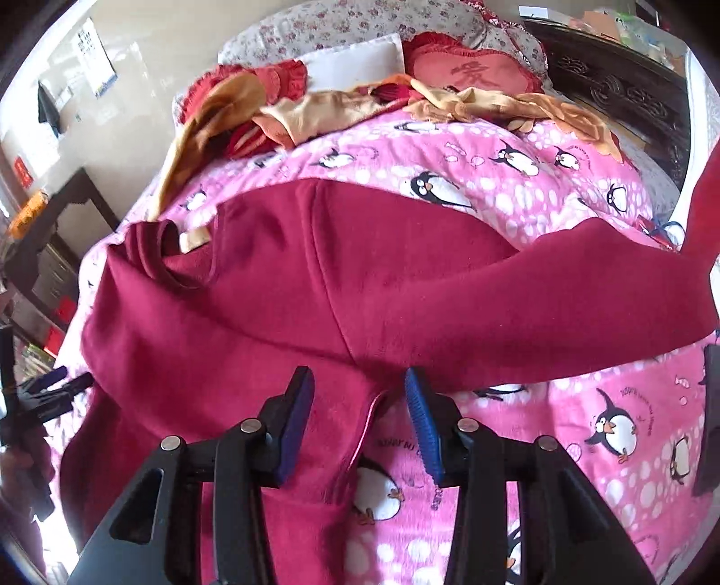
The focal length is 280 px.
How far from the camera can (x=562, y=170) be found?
30.6cm

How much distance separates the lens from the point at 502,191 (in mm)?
220

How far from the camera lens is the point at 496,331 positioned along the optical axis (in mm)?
150

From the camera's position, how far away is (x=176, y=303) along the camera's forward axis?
8.41 inches

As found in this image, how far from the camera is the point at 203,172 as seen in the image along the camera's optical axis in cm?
32.5

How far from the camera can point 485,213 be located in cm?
21.4

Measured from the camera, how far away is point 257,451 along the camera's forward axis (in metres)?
0.068

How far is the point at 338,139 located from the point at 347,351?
263mm

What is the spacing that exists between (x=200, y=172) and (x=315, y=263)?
286mm

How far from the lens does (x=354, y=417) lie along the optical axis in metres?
0.150

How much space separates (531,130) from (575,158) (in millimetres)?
99

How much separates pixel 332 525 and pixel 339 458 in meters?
0.043

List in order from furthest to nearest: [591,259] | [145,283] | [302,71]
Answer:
[302,71], [145,283], [591,259]

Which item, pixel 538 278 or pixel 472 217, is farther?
pixel 472 217

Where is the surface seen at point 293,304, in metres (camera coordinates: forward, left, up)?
(0.204, 0.051, -0.002)

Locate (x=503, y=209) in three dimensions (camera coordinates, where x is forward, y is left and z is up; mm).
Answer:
(217, -129, 85)

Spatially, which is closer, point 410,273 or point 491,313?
point 491,313
